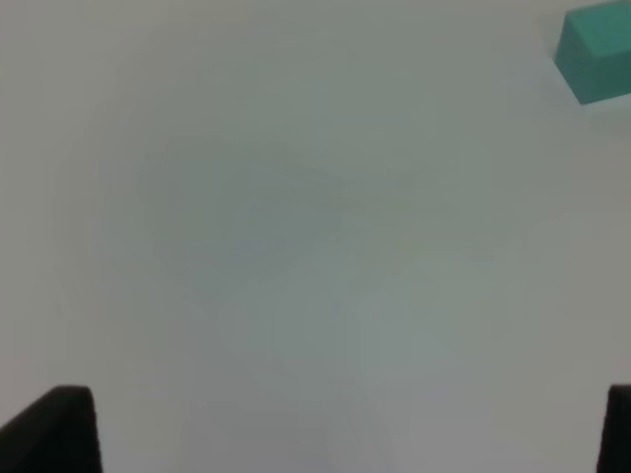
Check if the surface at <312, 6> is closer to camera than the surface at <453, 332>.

no

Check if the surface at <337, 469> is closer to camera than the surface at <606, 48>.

yes

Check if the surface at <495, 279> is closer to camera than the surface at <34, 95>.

yes

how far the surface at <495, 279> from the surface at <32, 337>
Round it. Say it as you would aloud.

twenty-four centimetres

